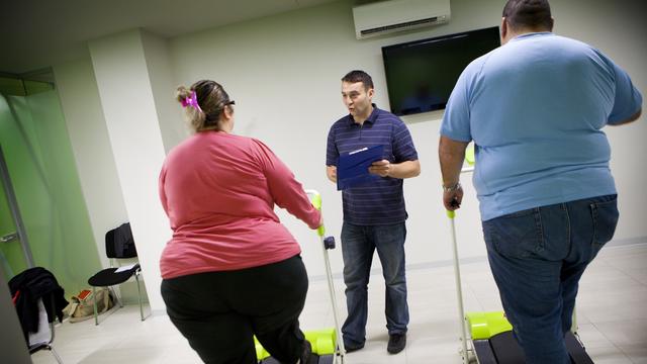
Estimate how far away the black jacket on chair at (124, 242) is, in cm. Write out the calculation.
Endpoints: (123, 223), (123, 258)
Real size: about 35.9 cm
Size in pixels = 258 - 223 = 35 px
Focal length: about 370 px
Depth = focal length * real size / size in pixels = 370 * 35.9 / 35 = 379.5 cm
